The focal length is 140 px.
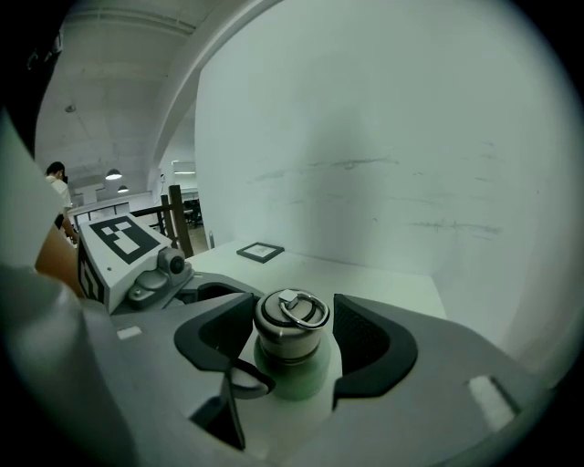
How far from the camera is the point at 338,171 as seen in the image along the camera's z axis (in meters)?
0.340

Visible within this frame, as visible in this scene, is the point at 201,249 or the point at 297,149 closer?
the point at 297,149

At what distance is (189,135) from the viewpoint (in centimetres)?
285.1

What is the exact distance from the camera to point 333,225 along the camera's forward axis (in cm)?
38.3

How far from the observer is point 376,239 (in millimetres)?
325

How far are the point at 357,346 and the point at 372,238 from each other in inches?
12.30

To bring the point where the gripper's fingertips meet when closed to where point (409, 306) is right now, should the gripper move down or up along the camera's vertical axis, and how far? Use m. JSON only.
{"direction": "down", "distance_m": 0.095}

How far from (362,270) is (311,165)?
0.331 m

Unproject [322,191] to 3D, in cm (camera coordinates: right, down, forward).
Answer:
(8.4, -10.8, 37.6)

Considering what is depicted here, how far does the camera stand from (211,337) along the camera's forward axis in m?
0.058

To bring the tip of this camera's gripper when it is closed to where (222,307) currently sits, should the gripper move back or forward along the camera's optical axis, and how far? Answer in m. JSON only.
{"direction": "back", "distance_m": 0.031}

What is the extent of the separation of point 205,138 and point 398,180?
0.971 metres

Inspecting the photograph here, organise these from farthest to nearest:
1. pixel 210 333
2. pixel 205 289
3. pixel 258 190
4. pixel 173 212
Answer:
pixel 173 212 > pixel 258 190 > pixel 205 289 > pixel 210 333

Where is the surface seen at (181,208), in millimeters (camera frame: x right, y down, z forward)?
(-1556, -292, 1597)

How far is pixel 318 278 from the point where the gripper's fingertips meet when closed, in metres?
0.253

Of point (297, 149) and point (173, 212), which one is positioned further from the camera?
point (173, 212)

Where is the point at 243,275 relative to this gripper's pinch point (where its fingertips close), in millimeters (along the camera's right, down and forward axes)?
(-133, 76, 259)

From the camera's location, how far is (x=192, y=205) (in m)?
3.739

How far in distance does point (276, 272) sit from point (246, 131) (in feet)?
1.792

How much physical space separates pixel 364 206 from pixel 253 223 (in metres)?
0.427

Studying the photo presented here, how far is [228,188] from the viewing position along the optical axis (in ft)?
2.016

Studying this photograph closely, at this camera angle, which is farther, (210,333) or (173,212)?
(173,212)

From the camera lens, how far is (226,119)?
1.731ft

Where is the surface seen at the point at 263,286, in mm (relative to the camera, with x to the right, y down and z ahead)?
(-71, 138, 312)

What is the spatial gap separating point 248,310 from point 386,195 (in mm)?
354

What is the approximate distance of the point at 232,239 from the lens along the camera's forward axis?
27.42 inches

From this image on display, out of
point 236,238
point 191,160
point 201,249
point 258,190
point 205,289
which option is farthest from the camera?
point 191,160
